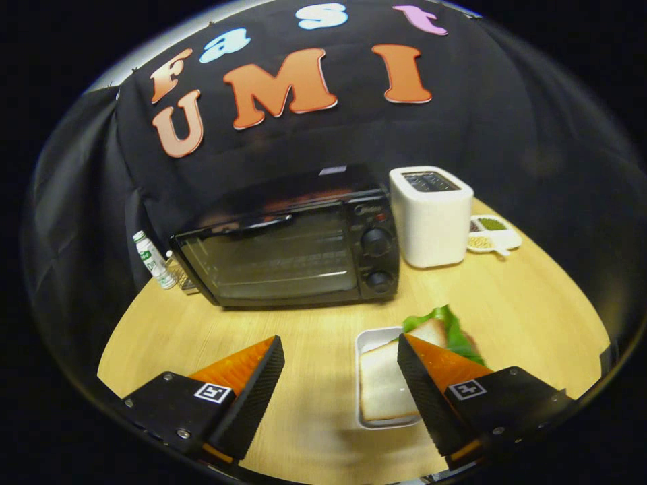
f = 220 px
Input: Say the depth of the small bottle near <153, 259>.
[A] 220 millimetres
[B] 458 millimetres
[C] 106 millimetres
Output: [B]
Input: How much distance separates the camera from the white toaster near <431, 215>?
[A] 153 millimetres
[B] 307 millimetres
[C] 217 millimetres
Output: [B]
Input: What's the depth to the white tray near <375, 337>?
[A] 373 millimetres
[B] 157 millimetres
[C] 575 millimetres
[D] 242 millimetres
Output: [D]
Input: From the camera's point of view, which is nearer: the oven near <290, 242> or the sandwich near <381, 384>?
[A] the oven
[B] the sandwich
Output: [B]
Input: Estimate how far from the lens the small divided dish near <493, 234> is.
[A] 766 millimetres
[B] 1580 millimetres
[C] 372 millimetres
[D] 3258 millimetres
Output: [C]
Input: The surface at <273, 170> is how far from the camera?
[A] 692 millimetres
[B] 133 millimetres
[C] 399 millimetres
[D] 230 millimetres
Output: [A]
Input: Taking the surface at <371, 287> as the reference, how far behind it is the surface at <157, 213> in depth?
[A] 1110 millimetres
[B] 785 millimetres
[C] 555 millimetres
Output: [C]
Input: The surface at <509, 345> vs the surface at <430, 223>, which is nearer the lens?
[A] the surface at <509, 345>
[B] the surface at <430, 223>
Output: [A]
